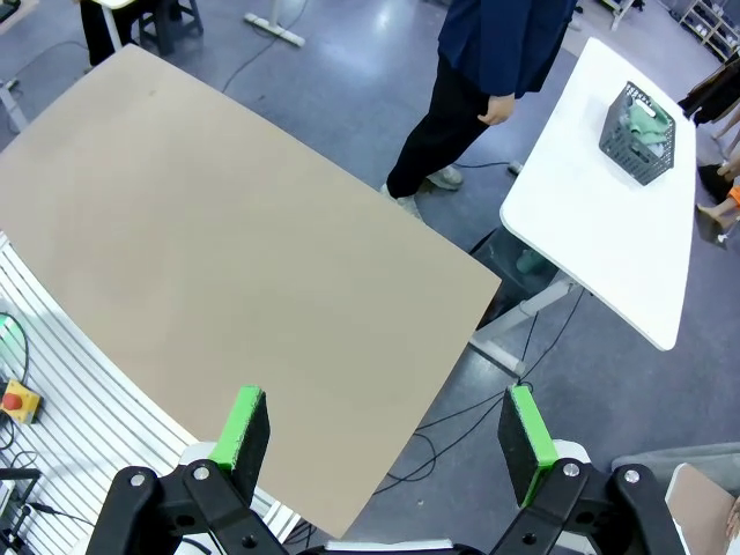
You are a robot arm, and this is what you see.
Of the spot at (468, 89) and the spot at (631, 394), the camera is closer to the spot at (468, 89).
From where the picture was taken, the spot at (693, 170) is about 119.4 cm away.
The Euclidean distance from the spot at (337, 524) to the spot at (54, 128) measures 110.3 cm.
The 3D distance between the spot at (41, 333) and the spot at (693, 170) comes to 208.8 cm.
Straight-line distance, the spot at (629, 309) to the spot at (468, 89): 74.4 cm.
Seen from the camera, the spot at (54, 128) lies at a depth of 78.9 cm.
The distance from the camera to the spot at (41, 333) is 75.9 cm.
